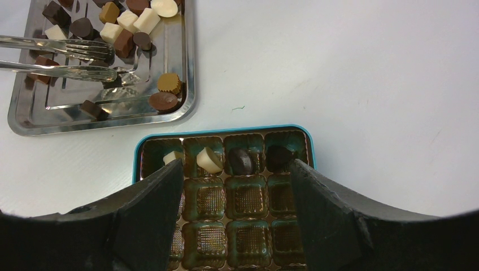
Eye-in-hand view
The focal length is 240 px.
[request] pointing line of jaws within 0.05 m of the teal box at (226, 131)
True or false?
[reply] False.
